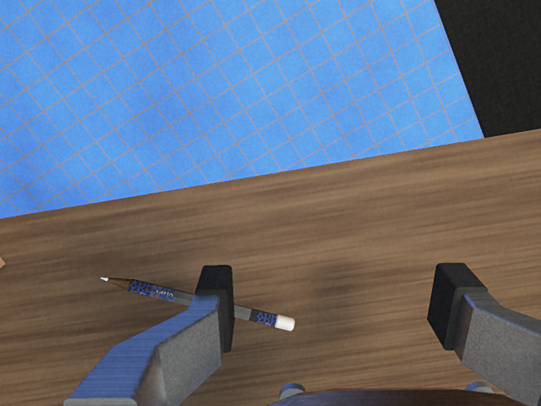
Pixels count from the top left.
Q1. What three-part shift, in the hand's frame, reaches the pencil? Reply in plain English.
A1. The move that takes the tool tip to the pencil, in its own frame, is 71 mm left, 59 mm down and 79 mm forward.

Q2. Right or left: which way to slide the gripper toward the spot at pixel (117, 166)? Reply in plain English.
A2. Measured against the claw, the spot at pixel (117, 166) lies left.

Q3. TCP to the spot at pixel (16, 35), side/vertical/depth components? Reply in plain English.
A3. The fingertips will meet the spot at pixel (16, 35) after a gripper-frame move of 139 mm left, 84 mm up and 82 mm forward.

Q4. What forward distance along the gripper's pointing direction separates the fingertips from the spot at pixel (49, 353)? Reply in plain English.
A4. The spot at pixel (49, 353) lies ahead of the gripper tips, along the gripper axis, by 85 mm.

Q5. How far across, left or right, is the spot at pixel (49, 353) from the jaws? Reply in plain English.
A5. The off-center distance of the spot at pixel (49, 353) from the gripper centerline is 166 mm left.

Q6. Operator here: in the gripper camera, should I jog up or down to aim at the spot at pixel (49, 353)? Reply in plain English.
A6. In the wrist camera image, pointing straight at the spot at pixel (49, 353) requires the gripper to move down.

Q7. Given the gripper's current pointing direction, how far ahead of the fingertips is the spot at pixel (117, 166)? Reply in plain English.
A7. To be level with the spot at pixel (117, 166), the gripper must still advance 84 mm.

